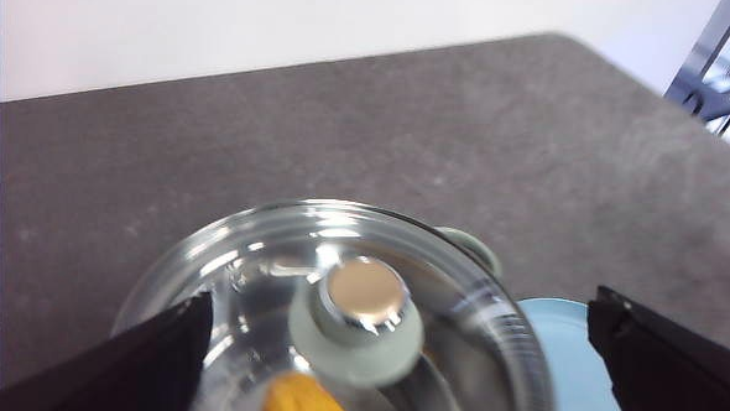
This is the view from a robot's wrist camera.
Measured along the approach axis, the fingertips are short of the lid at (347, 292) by 13.4 centimeters.
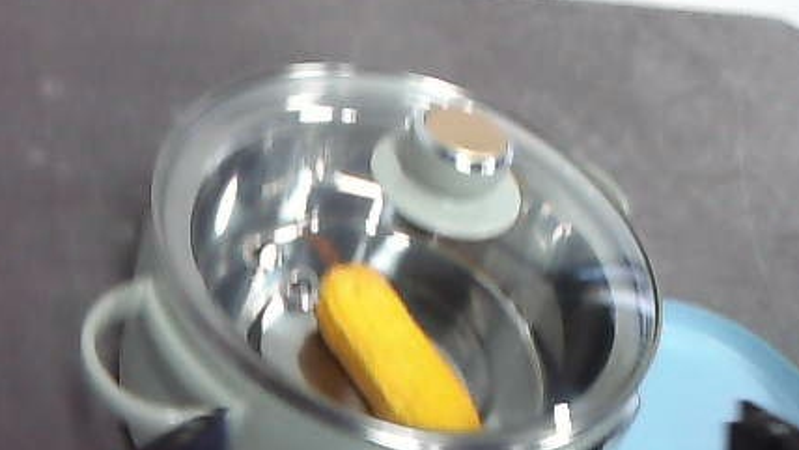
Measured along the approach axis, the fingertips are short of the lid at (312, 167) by 32.0 centimeters.
